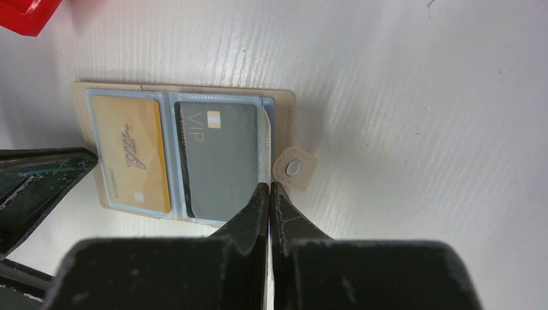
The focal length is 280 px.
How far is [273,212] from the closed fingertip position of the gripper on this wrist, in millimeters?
49

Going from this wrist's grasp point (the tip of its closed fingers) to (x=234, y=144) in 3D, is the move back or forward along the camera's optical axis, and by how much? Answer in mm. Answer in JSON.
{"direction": "forward", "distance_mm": 32}

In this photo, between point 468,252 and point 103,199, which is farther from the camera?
point 103,199

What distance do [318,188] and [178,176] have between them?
100 millimetres

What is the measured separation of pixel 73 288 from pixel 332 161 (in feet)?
0.526

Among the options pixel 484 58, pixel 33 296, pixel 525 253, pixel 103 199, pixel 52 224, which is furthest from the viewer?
pixel 33 296

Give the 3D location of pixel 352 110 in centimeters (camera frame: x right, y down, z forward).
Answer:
(4.7, -2.7, 16.6)

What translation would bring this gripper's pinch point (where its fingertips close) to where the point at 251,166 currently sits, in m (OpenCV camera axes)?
(-0.012, -0.010, 0.034)

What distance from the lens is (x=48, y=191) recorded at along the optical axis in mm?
196

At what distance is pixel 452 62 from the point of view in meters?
0.147

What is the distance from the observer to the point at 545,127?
14.7 cm

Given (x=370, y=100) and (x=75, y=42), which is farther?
(x=75, y=42)

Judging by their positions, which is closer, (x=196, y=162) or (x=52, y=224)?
(x=196, y=162)

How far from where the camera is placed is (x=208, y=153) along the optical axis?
18.8cm

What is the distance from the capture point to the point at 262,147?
0.176 metres

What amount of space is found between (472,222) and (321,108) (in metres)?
0.118

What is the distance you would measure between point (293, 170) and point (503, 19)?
0.132 m

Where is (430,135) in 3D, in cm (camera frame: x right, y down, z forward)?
(9.2, -1.2, 16.1)

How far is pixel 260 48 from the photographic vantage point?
0.545 ft

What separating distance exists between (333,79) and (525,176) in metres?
0.122

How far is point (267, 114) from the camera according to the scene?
0.173 meters

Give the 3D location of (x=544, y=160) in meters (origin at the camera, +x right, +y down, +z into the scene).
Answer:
(0.149, 0.002, 0.152)

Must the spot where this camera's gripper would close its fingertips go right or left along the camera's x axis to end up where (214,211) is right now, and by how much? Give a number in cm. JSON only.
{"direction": "left", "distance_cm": 4.1}

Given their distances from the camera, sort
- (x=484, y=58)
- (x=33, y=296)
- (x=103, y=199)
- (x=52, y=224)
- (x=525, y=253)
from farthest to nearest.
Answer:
(x=33, y=296), (x=52, y=224), (x=103, y=199), (x=525, y=253), (x=484, y=58)

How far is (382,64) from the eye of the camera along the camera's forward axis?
15.4cm

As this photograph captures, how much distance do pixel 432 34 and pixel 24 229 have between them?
281 mm

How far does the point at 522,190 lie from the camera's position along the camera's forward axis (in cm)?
16.0
